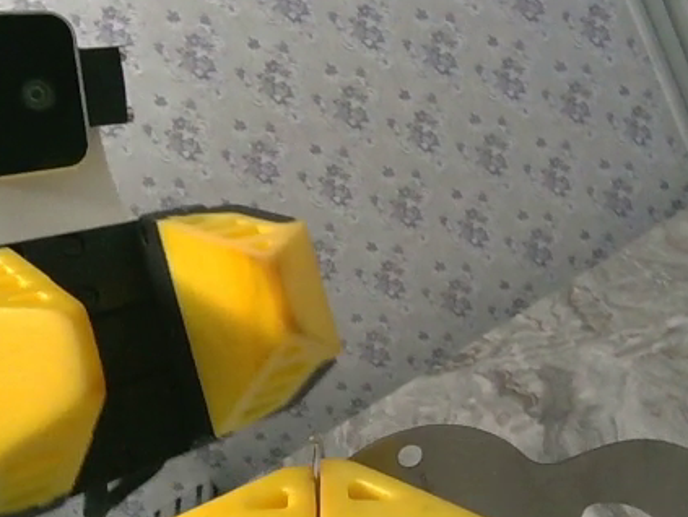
<question>How far into the scene is the point at x=257, y=85, counting from the camera? Reply in plain English.</question>
<answer>The point at x=257, y=85 sits 679 mm from the camera.</answer>
<question>What is the depth value of the point at x=93, y=473? Reply in plain English.</question>
<answer>The distance between the lens and the point at x=93, y=473 is 156 mm.</answer>
<question>Give me the range from the camera to the point at x=407, y=119. Reply in plain English.</question>
<answer>The estimated depth of the point at x=407, y=119 from the camera is 718 mm.</answer>
<question>Tell me the distance from the viewpoint to the point at x=519, y=314. Reply in plain English.</question>
<answer>The picture puts the point at x=519, y=314 at a depth of 726 mm.</answer>
